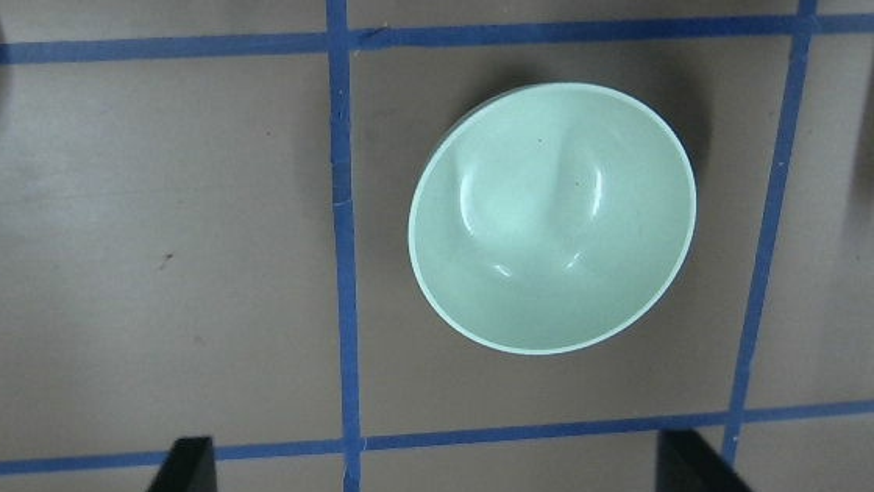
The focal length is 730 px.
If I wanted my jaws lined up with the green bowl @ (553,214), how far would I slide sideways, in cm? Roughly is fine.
8 cm right.
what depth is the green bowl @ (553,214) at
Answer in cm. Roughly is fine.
39 cm.
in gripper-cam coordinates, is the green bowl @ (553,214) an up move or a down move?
Up.
